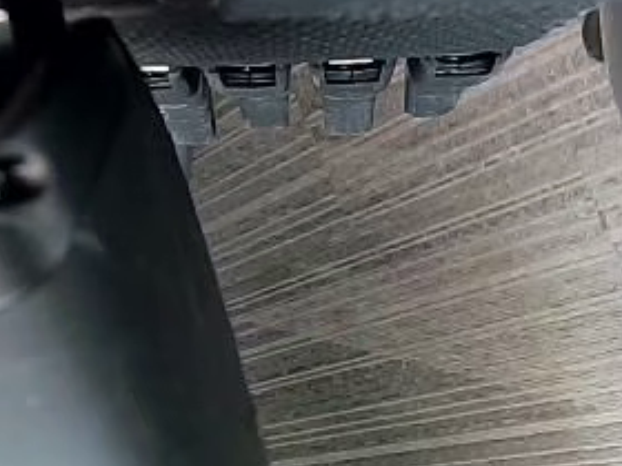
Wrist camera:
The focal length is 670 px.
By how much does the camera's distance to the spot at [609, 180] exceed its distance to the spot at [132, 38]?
0.578 meters

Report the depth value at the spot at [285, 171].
0.835 meters

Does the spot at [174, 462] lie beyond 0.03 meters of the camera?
Yes

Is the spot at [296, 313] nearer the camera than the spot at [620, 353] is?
No

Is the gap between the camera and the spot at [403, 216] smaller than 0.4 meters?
No

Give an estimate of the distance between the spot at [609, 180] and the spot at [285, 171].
0.361 meters

